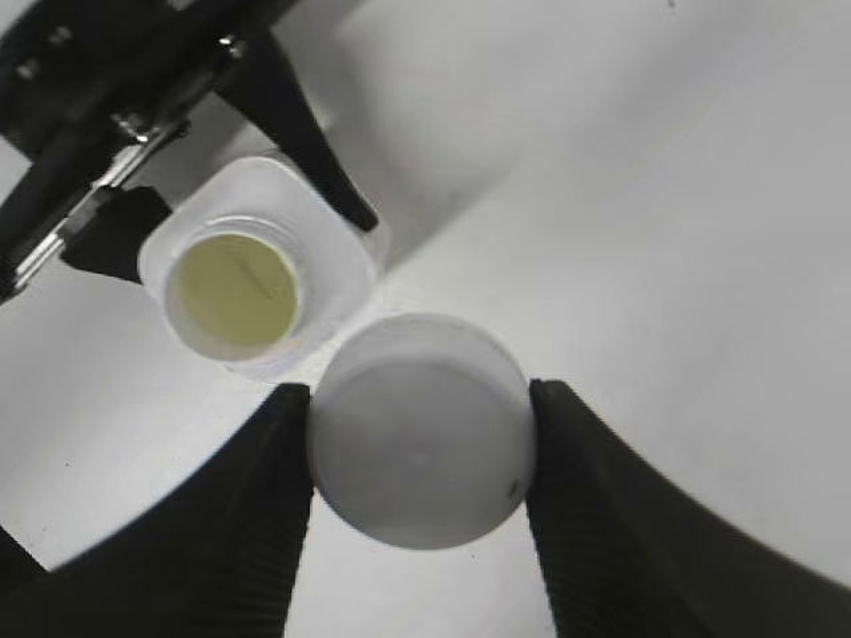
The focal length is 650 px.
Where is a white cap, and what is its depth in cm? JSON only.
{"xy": [423, 428], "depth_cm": 10.8}
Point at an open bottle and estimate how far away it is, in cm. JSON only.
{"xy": [246, 285], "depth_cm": 16.3}
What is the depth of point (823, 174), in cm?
26.5
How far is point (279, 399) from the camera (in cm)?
10.8
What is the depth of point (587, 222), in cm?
27.5
